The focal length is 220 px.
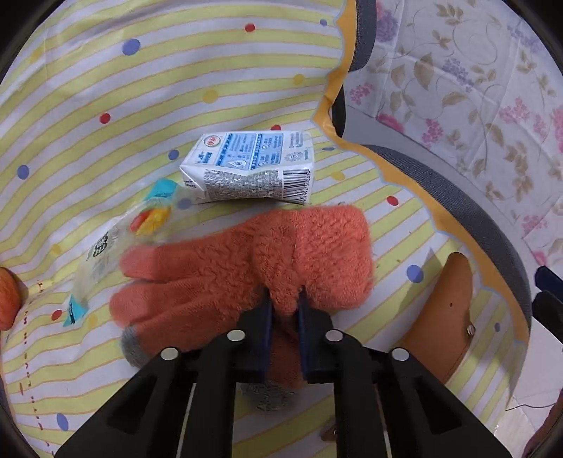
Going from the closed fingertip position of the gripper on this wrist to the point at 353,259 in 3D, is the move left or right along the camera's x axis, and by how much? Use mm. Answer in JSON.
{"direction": "right", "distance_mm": 42}

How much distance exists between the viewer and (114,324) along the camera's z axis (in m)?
0.101

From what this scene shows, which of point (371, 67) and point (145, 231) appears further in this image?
point (371, 67)

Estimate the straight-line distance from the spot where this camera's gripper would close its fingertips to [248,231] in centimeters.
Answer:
4.6

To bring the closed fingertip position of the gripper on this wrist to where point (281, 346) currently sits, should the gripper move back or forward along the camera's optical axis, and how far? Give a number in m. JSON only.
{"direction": "back", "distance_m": 0.025}

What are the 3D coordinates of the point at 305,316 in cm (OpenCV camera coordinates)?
(1.0, 3.4, 9.1)

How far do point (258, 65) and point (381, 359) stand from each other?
0.230 m

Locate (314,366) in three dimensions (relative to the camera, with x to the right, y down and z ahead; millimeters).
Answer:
(10, 43, 65)

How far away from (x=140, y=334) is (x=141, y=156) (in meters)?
0.152

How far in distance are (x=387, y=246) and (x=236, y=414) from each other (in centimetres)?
15.1

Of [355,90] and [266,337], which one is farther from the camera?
[355,90]

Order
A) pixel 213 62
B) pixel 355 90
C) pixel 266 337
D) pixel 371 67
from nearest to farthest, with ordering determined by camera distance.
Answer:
pixel 266 337 → pixel 213 62 → pixel 371 67 → pixel 355 90

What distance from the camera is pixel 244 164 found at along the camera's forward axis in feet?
0.528

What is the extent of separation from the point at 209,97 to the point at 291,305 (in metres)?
0.182

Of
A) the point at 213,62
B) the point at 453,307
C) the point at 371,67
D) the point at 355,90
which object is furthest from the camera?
the point at 355,90

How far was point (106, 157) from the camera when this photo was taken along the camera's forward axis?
12.9cm

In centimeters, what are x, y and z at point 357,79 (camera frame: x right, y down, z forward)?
(17.3, -37.6, 38.4)

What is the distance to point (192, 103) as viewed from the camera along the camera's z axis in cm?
15.0

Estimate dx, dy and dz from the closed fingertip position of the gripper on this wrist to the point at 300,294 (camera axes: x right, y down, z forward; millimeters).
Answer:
(9, -7, -22)

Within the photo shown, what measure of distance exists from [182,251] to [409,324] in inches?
5.98

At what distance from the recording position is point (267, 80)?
16.8 centimetres

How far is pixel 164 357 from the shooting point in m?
0.062

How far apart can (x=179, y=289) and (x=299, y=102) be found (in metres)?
0.224

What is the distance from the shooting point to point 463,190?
1.120 feet

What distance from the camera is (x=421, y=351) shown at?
94 mm

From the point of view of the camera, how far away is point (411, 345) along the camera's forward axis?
9.8cm

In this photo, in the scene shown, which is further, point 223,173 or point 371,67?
point 371,67
